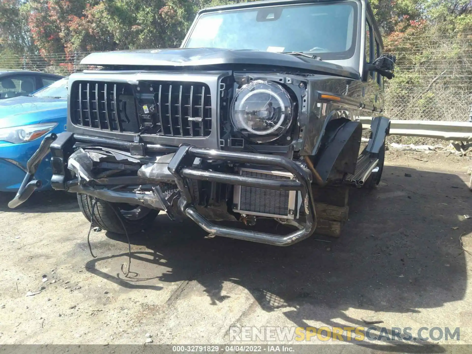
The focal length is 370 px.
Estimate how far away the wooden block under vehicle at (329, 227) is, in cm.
322.1
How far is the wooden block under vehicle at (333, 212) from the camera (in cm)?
311.1
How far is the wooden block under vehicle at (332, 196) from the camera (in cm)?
312.3
